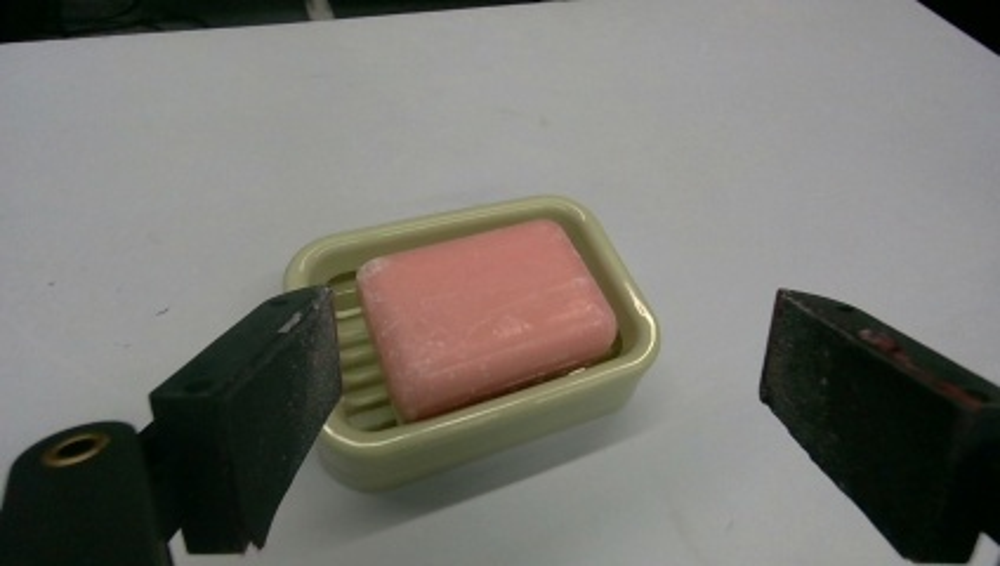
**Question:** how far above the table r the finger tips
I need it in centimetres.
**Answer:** around 8.7 centimetres

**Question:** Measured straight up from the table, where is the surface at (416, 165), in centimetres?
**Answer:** around 0.0 centimetres

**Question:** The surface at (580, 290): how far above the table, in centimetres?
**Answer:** around 4.6 centimetres

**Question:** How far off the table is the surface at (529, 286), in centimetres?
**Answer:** around 4.6 centimetres

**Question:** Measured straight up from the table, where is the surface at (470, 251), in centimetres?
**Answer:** around 4.6 centimetres

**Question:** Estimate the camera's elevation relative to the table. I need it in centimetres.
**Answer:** around 18.3 centimetres

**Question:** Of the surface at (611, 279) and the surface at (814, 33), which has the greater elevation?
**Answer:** the surface at (611, 279)

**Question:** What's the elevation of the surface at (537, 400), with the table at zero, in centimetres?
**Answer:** around 3.1 centimetres

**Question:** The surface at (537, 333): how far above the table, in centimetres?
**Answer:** around 4.4 centimetres

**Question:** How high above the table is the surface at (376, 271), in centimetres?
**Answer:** around 4.6 centimetres

